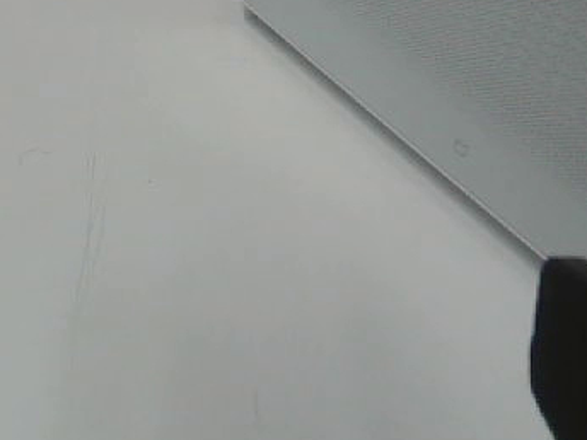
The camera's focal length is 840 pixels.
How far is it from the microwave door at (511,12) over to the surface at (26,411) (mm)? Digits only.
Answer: 273
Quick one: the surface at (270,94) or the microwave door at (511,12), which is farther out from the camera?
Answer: surface at (270,94)
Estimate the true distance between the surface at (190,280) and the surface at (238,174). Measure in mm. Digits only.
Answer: 72
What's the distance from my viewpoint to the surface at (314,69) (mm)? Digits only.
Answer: 515
